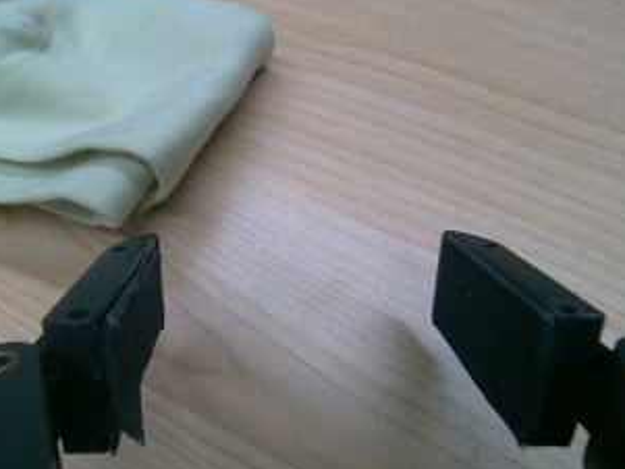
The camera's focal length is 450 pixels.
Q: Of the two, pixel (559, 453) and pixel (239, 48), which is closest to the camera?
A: Pixel (559, 453).
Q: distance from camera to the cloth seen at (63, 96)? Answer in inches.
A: 4.9 inches.
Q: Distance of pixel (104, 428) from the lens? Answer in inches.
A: 2.4 inches.
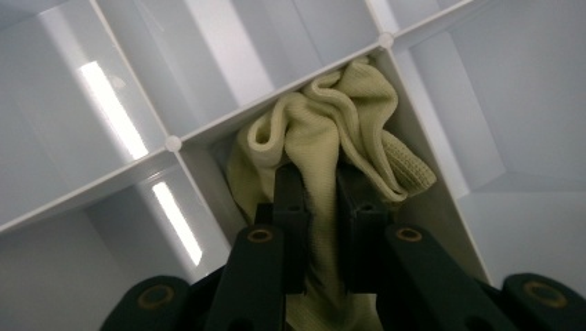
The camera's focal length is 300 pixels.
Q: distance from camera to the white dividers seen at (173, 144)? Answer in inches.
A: 2.8 inches.
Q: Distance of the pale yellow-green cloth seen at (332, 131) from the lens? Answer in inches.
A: 2.9 inches.
